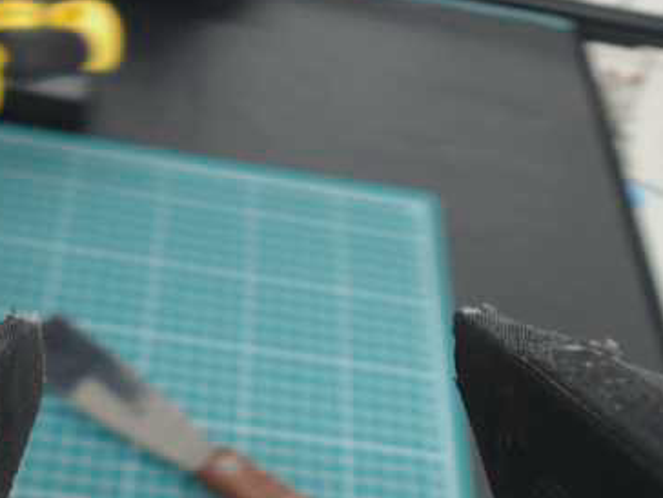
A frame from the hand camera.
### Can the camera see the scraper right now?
Yes

